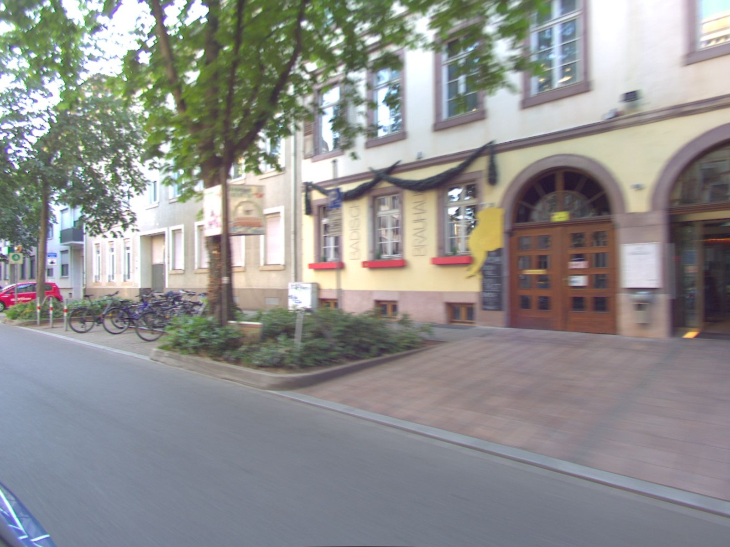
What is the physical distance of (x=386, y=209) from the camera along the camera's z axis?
46.1 feet

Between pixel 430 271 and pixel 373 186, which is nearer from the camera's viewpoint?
pixel 430 271

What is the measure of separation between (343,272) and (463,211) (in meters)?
4.45

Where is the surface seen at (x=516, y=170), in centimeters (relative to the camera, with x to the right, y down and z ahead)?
(358, -237, 1073)

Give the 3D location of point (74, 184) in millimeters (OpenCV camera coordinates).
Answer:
(-9688, -2889, 15162)

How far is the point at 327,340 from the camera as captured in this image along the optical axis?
27.0 feet

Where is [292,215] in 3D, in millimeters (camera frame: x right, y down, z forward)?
(-2540, -1964, 15968)

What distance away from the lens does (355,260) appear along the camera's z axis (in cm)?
1406

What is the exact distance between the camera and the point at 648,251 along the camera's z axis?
8.91m

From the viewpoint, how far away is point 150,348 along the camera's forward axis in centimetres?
1016

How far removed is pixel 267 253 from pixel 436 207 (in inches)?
304

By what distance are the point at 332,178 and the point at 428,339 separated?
279 inches

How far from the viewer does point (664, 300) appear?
8757mm

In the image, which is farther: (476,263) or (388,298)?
(388,298)

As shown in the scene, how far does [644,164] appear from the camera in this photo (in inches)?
354

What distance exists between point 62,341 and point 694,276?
15.4m

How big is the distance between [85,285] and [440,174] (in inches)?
1106

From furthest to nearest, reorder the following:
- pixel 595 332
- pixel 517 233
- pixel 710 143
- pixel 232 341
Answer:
1. pixel 517 233
2. pixel 595 332
3. pixel 710 143
4. pixel 232 341

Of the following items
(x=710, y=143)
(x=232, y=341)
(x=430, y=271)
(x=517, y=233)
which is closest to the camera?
(x=232, y=341)

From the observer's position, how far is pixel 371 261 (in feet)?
44.9

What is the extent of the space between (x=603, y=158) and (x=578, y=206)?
118 inches

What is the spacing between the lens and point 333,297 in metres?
14.7

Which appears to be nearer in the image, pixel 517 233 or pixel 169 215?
pixel 517 233
